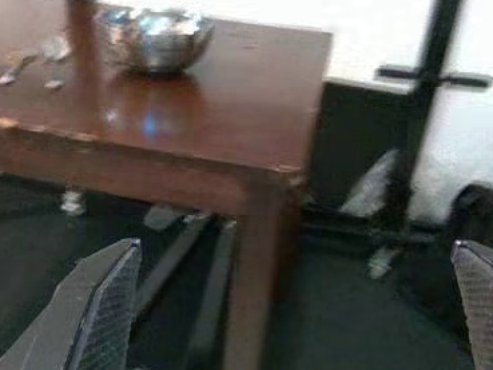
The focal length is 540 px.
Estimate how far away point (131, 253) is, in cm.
10.2
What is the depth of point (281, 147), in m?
0.552
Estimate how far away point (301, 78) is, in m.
0.757
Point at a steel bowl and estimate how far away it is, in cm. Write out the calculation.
Location: (151, 40)
Edge pixels: (102, 40), (207, 42)
Size in the image = sqrt((207 - 102)^2 + (42 - 40)^2) = 105 px
Physical size ≈ 13.6 cm
Depth = focal length * physical size / size in the image = 540 * 13.6 / 105 = 69.9 cm
